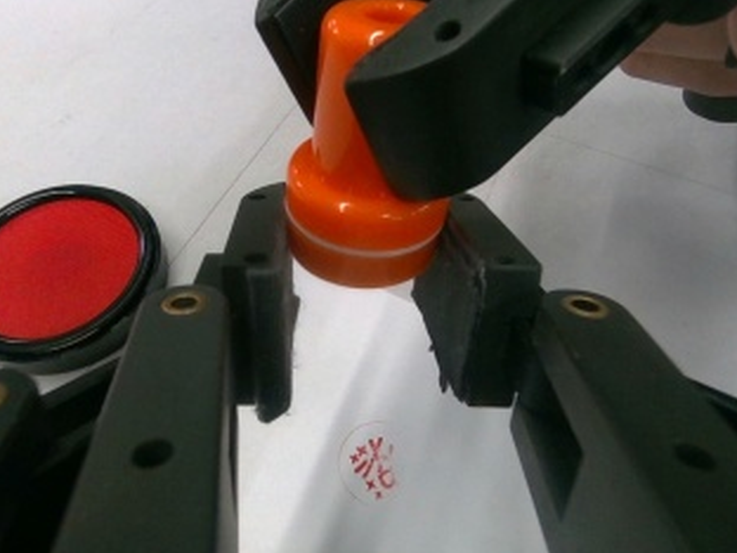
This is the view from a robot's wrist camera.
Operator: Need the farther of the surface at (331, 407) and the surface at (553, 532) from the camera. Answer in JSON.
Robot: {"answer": "surface at (331, 407)"}
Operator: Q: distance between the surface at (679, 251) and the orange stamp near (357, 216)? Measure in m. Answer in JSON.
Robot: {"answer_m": 0.155}
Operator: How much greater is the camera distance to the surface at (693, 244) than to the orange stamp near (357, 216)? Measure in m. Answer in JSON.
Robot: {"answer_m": 0.108}
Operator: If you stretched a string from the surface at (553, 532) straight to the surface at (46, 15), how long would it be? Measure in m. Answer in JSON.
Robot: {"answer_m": 0.316}
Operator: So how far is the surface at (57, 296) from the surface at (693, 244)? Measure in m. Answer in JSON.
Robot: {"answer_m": 0.222}
